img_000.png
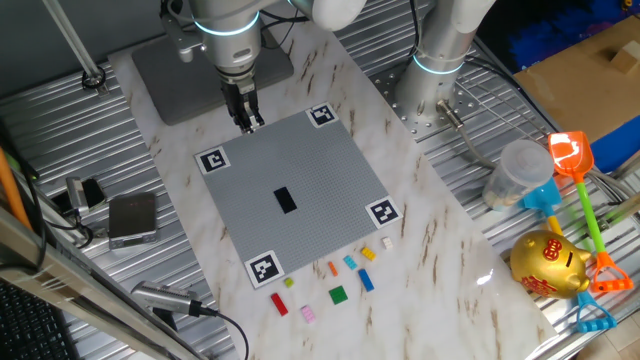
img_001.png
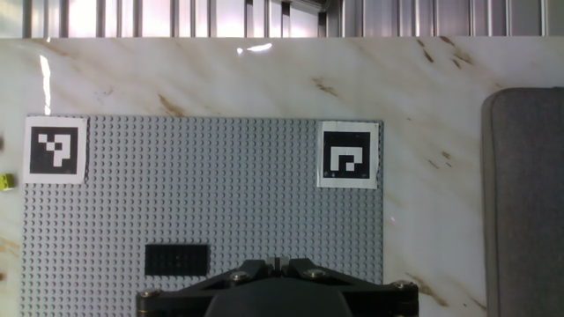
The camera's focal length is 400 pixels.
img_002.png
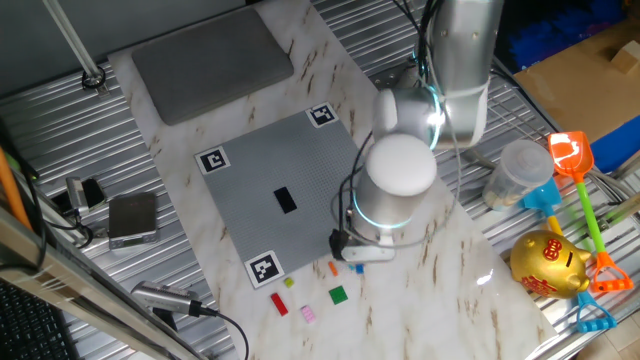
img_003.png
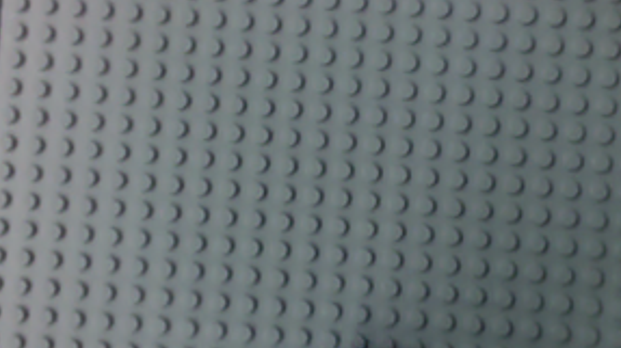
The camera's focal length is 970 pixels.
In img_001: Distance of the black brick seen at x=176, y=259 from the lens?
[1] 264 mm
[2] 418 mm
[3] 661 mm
[2] 418 mm
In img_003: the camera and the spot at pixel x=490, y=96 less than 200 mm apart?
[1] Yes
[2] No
[2] No
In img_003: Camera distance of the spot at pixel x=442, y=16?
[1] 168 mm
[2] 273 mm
[2] 273 mm
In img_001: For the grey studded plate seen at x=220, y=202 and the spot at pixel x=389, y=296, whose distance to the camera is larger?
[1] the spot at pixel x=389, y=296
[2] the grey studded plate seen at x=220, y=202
[2] the grey studded plate seen at x=220, y=202
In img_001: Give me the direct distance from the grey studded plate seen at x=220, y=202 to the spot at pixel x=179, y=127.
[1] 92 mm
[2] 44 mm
[1] 92 mm
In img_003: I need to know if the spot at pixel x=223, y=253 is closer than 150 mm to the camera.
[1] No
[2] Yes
[1] No
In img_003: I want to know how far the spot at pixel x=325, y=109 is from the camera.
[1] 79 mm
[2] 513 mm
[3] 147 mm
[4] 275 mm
[4] 275 mm
